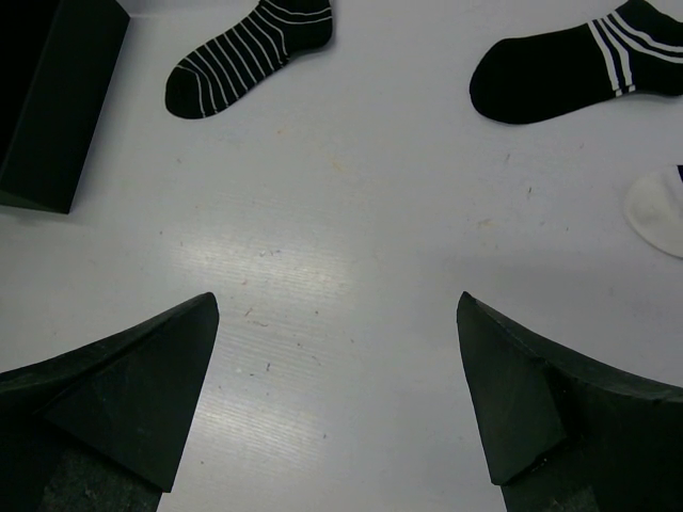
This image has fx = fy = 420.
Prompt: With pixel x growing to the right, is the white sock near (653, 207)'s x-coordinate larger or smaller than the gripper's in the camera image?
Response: Larger.

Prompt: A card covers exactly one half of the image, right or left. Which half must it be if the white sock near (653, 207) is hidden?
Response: Right.

